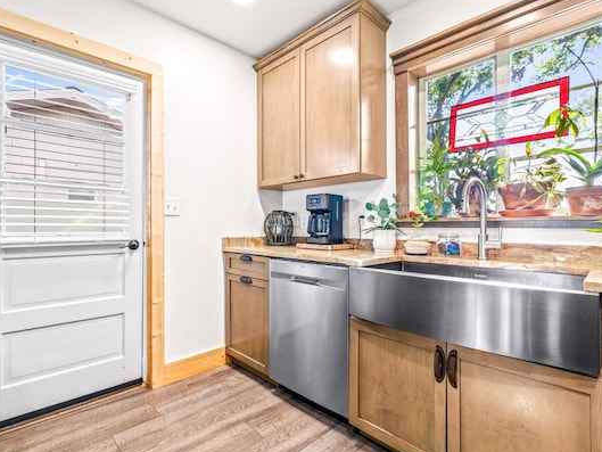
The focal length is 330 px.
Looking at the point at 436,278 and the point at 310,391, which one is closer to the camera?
the point at 436,278

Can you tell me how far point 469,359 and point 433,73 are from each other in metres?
1.83

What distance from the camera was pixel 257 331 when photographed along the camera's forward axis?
225 centimetres

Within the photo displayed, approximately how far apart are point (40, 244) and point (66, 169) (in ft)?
1.49

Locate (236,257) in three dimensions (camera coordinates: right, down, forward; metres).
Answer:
(-0.50, 0.24, 2.45)

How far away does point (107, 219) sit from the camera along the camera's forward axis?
77.9 inches

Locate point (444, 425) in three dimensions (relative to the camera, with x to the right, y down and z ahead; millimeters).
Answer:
(559, 783, 1327)

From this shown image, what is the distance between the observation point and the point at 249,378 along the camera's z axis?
2.29 meters

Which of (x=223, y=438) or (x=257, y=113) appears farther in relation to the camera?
(x=257, y=113)

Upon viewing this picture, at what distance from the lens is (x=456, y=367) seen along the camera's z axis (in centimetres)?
131

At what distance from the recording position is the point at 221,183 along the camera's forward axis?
257 cm

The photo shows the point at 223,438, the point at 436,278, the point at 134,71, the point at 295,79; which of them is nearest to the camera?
the point at 436,278

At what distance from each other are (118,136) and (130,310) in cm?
114

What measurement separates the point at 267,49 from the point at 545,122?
79.6 inches

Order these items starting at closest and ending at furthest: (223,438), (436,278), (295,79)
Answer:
(436,278) < (223,438) < (295,79)

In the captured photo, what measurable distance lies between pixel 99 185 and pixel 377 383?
1.93 meters

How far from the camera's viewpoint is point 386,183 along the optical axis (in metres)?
2.34

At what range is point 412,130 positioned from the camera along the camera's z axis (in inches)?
89.3

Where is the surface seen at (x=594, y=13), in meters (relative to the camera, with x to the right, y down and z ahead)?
(1.40, -1.02, 1.67)

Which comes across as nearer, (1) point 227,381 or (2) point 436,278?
(2) point 436,278

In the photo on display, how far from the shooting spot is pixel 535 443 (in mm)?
1134

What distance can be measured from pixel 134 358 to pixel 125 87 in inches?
69.6

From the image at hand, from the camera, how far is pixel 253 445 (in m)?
1.58
